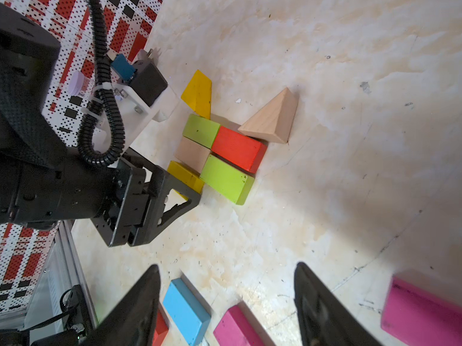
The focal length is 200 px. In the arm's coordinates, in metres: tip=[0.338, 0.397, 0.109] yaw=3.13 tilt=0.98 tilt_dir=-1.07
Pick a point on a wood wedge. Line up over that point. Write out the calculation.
Wood wedge: pixel (272, 119)
Spot straight below the gripper: (291, 263)
Error right in the image ≈ 0.007 m, ignoring height (the point only appears left of the landing spot because of the viewpoint)
Error up in the image ≈ 0.110 m
Image right, in the arm's axes = (cos(yaw), sin(yaw)) = (cos(3.13), sin(3.13)) = (-1.000, 0.012)
Image up, in the arm's axes = (-sin(yaw), cos(yaw)) = (-0.012, -1.000)
Move = error right * image right + error up * image up = 0.007 * (-1.000, 0.012) + 0.110 * (-0.012, -1.000) = (-0.008, -0.110) m
Target = tip + move = (0.338, 0.397) + (-0.008, -0.110) = (0.330, 0.287) m
Length of the move = sqrt((-0.008)^2 + (-0.110)^2) = 0.110 m
Lined up to begin with (within 0.02 m)? 0.110 >= 0.02, so no
